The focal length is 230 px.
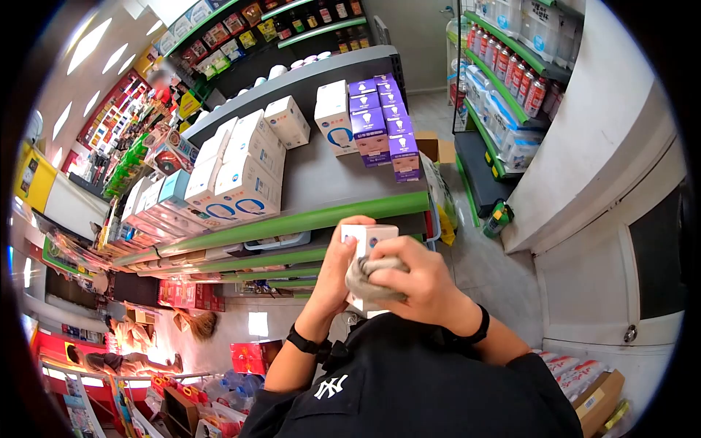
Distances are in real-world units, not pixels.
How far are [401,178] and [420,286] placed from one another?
0.222 meters

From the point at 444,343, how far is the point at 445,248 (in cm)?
144.6

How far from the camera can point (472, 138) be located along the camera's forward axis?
1.782 m

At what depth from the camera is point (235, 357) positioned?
1.541 meters

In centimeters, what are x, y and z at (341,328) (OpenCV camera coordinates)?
(-8.4, 73.7, 165.7)

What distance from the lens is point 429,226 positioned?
0.820m

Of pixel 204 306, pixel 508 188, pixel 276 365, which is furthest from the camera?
pixel 204 306

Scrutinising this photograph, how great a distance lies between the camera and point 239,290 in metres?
1.744

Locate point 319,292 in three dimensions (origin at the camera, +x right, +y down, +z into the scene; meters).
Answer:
(-0.047, 0.086, 0.322)

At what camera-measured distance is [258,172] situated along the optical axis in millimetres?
391

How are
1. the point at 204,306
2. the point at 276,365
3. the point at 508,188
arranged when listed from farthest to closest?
the point at 204,306, the point at 508,188, the point at 276,365

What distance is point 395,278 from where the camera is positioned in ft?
0.818

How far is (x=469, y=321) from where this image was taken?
285 millimetres

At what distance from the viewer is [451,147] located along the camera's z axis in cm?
157.0

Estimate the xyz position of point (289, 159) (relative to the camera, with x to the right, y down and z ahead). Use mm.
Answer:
(-154, -184, 518)

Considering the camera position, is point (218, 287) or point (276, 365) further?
point (218, 287)

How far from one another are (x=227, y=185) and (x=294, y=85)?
30.0 cm

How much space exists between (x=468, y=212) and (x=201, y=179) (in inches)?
73.04

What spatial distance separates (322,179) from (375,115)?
18.2cm

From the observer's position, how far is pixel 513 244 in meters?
1.312

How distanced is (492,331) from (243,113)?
0.704m

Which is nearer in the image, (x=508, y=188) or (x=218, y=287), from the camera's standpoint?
(x=508, y=188)
